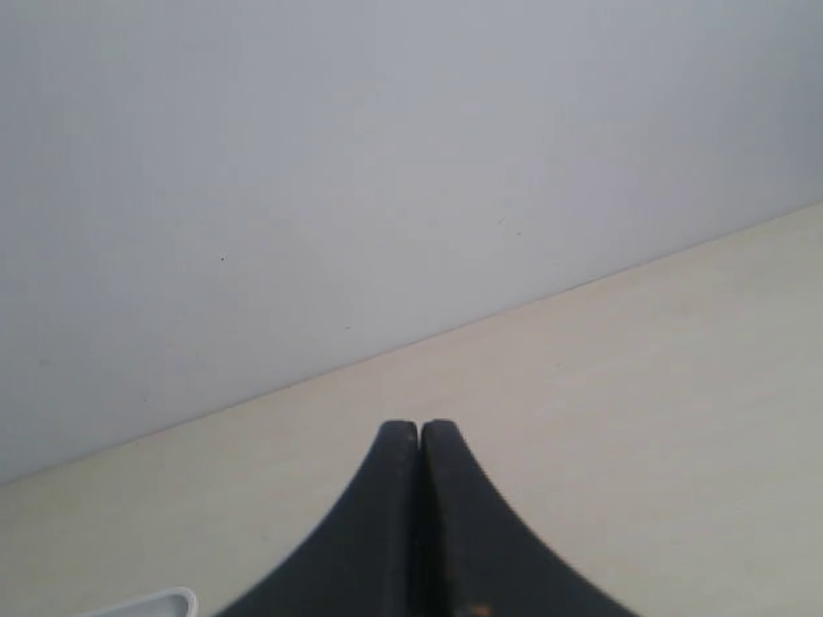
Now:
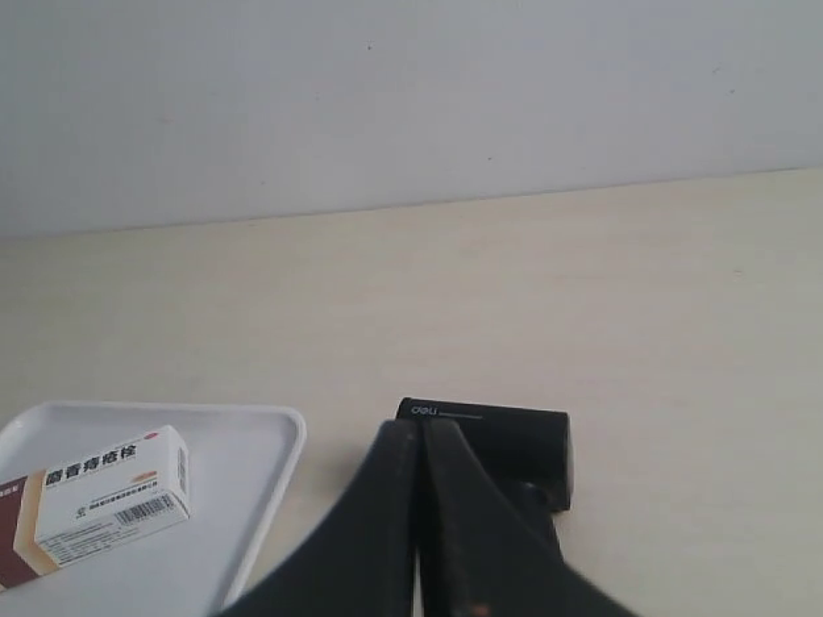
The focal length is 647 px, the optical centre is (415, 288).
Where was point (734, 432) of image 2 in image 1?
[572, 485]
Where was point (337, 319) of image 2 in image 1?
[224, 499]
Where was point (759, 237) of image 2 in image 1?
[570, 337]
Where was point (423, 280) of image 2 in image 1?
[302, 444]
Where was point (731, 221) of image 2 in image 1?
[549, 332]
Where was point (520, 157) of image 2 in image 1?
[372, 321]
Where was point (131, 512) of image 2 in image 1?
out of view
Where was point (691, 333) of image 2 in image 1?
[530, 420]
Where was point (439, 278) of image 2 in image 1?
[317, 438]
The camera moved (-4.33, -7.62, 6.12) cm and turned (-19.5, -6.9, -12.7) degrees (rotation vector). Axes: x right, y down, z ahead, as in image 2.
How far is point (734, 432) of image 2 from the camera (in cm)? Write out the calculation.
In image 1: (572, 485)
Lens distortion: small
With the camera's turn undone = (572, 485) rotated by (19.5, 6.9, 12.7) degrees = (624, 301)
Shift in y = 301 - 432 = -131 px
Pixels from centre = 301 - 288 = 13 px
Depth = (focal length × move down - pixels from centre × move ahead) / shift = (647 × (-7.62) - 13 × 6.12) / (-131) = (-4930.14 - 79.56) / (-131) = -5009.7 / (-131) = 38.2 cm
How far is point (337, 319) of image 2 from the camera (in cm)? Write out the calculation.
In image 1: (224, 499)
Lens distortion: small
With the camera's turn undone = (224, 499) rotated by (19.5, 6.9, 12.7) degrees = (297, 235)
Shift in y = 235 - 319 = -84 px
Pixels from centre = 235 - 288 = -53 px
Depth = (focal length × move down - pixels from centre × move ahead) / shift = (647 × (-7.62) - (-53) × 6.12) / (-84) = (-4930.14 - (-324.36)) / (-84) = -4605.78 / (-84) = 54.8 cm
